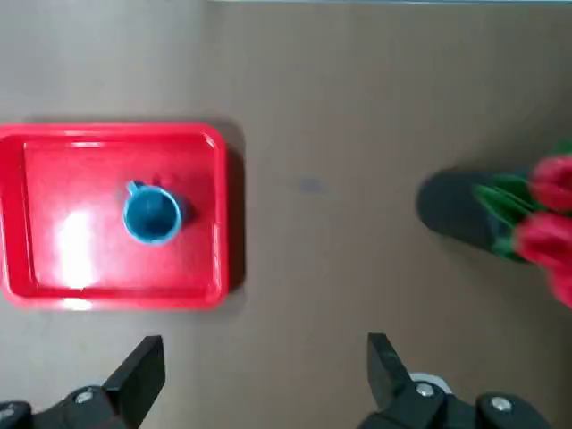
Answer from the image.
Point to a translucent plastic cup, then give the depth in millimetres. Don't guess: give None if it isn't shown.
None

